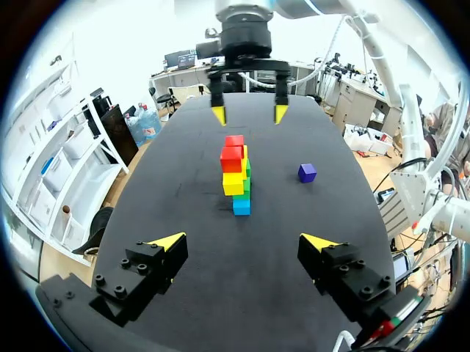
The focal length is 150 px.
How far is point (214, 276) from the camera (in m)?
0.216
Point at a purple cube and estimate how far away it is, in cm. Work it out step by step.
Position in the image: (308, 172)
Edges: (307, 163), (307, 182)
Apparent size = 182 − 163 = 19 px
Real size ≈ 4.2 cm
Depth = focal length × real size ÷ apparent size = 150 × 4.2 ÷ 19 = 33.2 cm
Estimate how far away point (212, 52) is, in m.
2.042
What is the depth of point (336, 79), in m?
1.576
